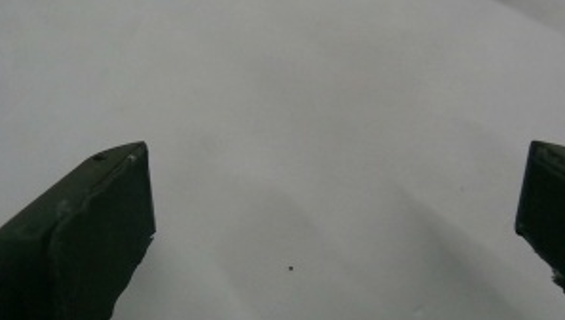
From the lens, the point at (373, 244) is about 12.1 cm away.
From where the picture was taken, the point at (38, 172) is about 13.4 cm away.
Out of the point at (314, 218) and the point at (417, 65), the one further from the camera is the point at (417, 65).
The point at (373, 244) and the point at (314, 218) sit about 1.9 cm from each other.
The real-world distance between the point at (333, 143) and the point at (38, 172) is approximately 9.4 cm.
